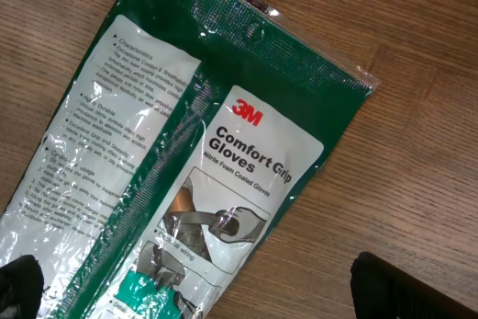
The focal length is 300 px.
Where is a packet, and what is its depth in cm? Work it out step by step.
Pixel: (209, 106)
Edges: (60, 104), (260, 242)
Size in pixels = √((260 - 60)² + (242 - 104)²) = 243 px
Actual size ≈ 12.9 cm
Depth = focal length × actual size / size in pixels = 300 × 12.9 / 243 = 15.9 cm
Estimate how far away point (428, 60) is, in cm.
16.6
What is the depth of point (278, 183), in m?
0.158
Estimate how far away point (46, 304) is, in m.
0.165
